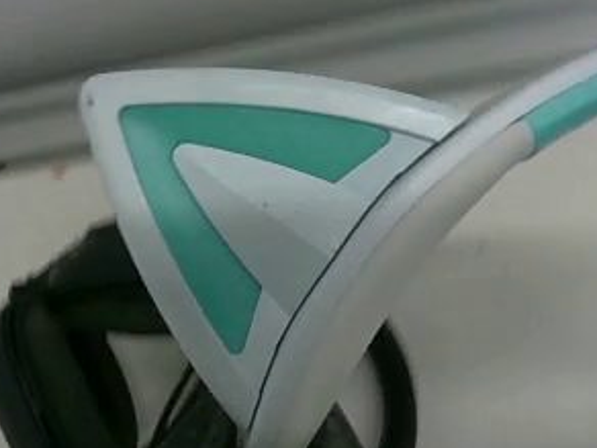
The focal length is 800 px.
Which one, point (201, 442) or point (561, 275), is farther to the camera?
point (561, 275)

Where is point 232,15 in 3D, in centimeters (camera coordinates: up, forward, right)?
(11.1, 44.7, -3.6)

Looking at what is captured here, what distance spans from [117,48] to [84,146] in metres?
0.060

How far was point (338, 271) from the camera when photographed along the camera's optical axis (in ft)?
0.370

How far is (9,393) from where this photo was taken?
1.018 feet

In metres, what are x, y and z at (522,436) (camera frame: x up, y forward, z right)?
(-0.093, 0.340, 0.098)

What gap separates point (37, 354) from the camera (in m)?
0.311

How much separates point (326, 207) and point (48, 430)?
0.227 meters

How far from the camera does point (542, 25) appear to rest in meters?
0.400

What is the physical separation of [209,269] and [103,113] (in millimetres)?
29

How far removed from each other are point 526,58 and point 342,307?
1.036 feet

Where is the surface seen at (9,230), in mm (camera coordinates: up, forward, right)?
(-4, 448, -162)

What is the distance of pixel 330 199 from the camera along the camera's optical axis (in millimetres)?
122

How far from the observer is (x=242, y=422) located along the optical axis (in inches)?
4.49

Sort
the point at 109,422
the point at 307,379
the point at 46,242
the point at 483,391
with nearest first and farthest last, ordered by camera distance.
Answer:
the point at 307,379 < the point at 109,422 < the point at 483,391 < the point at 46,242

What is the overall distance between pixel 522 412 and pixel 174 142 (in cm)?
26.6

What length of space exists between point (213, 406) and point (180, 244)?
0.099 feet

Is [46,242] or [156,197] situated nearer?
[156,197]

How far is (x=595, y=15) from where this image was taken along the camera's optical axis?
0.394 m

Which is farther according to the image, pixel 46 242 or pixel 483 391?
pixel 46 242

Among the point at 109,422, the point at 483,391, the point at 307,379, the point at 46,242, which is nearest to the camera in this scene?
the point at 307,379

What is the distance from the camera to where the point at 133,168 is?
12.2 cm

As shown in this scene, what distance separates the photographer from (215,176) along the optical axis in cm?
12.3
